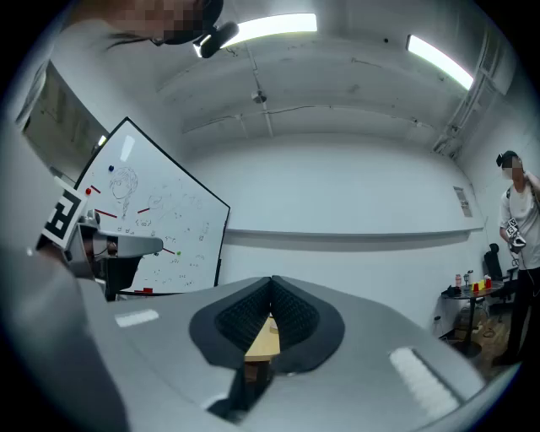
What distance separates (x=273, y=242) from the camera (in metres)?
1.331

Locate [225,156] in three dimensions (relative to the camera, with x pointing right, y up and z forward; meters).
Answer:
(-0.735, 0.907, 1.872)

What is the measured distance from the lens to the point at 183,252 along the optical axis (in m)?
0.785

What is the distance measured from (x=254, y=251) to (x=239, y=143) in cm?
175.6

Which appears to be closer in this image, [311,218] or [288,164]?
[311,218]

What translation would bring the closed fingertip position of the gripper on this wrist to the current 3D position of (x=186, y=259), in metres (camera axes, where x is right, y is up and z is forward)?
(-0.617, -0.288, 0.700)

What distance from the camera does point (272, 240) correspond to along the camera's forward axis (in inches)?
52.89

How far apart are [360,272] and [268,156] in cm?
176.3

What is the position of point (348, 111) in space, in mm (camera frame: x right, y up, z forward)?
(1064, 1400, 1317)

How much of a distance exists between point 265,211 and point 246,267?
0.631m

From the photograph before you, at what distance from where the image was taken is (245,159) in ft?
5.690

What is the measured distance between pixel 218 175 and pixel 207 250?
3.670 ft

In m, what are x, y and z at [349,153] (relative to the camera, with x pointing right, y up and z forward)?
(1.039, 0.801, 1.451)

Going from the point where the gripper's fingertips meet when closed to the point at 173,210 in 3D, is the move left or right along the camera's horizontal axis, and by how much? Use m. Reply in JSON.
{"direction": "left", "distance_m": 0.658}

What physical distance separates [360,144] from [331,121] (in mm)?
547

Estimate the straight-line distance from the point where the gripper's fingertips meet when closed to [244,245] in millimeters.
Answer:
1344

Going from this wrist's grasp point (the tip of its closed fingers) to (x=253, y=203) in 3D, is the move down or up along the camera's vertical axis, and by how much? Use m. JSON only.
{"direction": "up", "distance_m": 0.157}

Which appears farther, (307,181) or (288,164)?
(288,164)

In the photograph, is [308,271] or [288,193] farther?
[288,193]

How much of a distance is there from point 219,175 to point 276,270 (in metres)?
1.442

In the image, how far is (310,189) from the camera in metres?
1.331

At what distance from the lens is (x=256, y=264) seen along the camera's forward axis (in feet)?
4.156

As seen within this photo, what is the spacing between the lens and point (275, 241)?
52.41 inches

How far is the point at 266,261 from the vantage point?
1265 millimetres

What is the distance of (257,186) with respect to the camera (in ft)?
4.846
